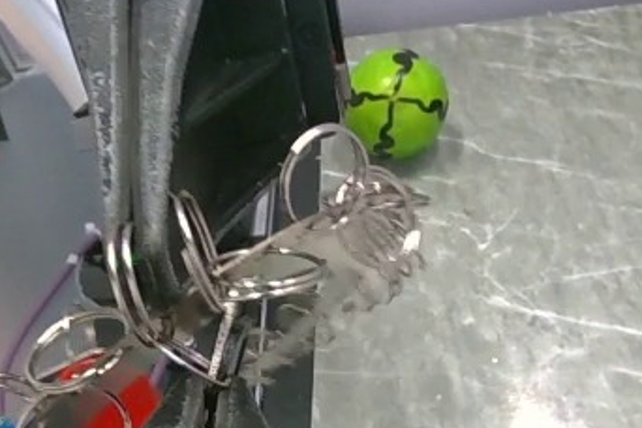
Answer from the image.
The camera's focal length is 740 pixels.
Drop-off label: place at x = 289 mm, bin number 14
<question>I want to know the distance between the gripper fingertips and the green ball seen at (398,104). I need it in centimetres.</question>
<answer>43.3cm</answer>
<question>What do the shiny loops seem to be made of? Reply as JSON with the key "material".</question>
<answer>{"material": "metal"}</answer>
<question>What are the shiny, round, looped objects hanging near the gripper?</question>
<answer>Metal rings, like key rings</answer>
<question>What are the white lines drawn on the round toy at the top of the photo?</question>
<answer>The lines are black, not white.</answer>
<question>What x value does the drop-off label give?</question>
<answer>The label gives an x value of 289 mm.</answer>
